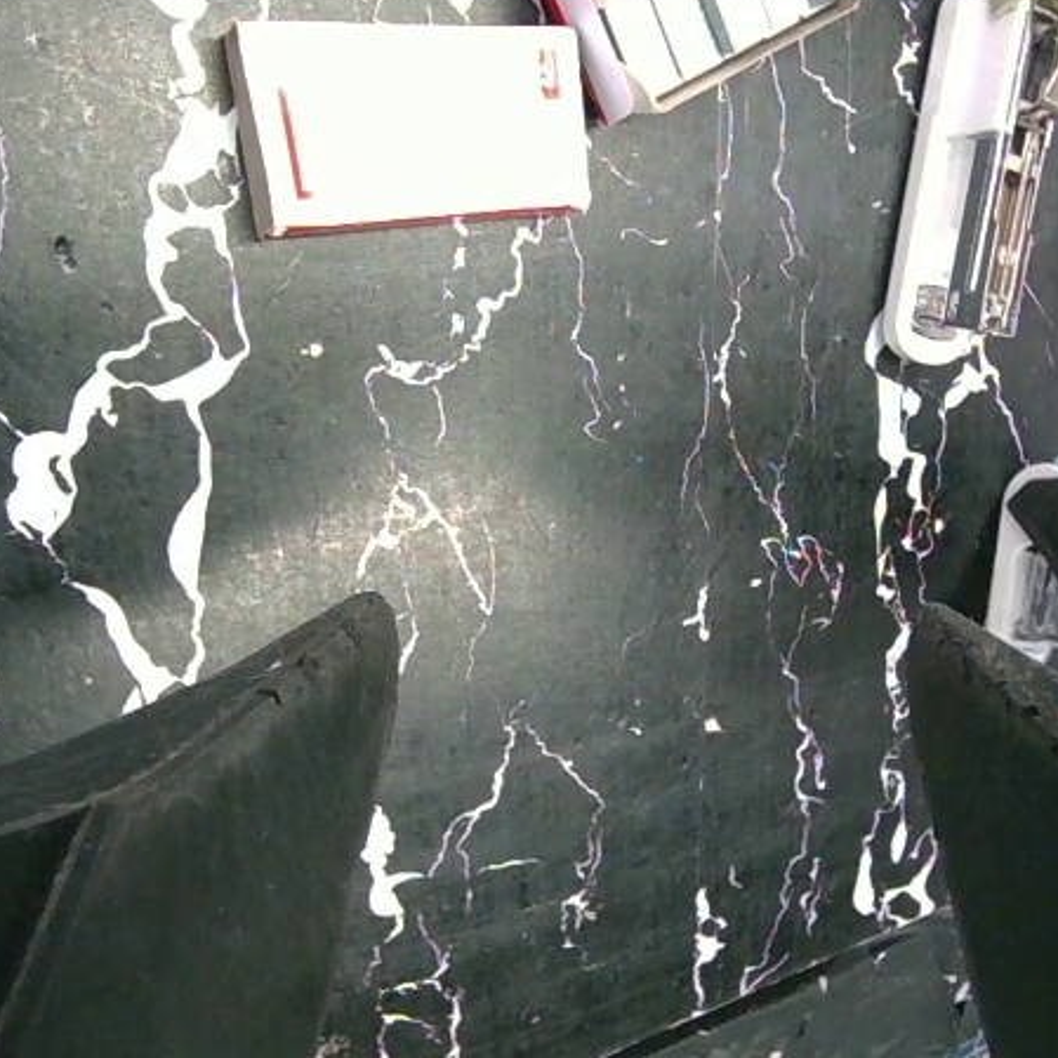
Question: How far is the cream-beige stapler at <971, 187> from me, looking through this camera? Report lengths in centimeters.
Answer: 27.6 cm.

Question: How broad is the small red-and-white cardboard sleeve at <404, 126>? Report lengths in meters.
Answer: 0.038 m.

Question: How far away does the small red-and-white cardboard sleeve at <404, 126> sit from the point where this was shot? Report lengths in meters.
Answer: 0.199 m.

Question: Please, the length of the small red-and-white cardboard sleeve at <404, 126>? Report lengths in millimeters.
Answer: 69 mm.

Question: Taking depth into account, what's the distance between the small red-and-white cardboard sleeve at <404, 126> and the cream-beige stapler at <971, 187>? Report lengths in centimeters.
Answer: 15.6 cm.

